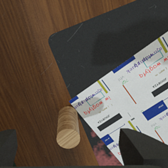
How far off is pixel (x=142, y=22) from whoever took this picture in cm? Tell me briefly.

I'd estimate 27.5cm.

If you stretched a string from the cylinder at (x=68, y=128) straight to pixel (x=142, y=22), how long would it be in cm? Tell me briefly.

~18.7cm

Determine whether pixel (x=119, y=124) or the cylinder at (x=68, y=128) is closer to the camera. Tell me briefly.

It's the cylinder at (x=68, y=128).

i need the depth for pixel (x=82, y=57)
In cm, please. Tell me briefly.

About 28.4cm from the camera.

